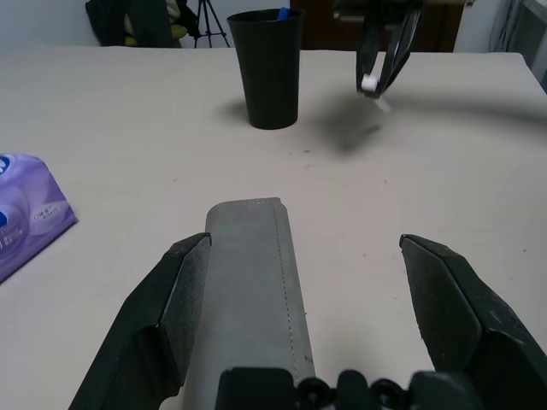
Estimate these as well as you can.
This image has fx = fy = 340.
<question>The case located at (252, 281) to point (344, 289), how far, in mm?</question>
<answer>60 mm</answer>
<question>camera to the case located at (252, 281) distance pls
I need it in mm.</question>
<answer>185 mm</answer>
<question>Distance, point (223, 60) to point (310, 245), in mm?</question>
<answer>564 mm</answer>
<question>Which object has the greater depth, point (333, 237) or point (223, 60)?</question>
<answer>point (223, 60)</answer>
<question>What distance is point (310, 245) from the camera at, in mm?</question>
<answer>239 mm</answer>
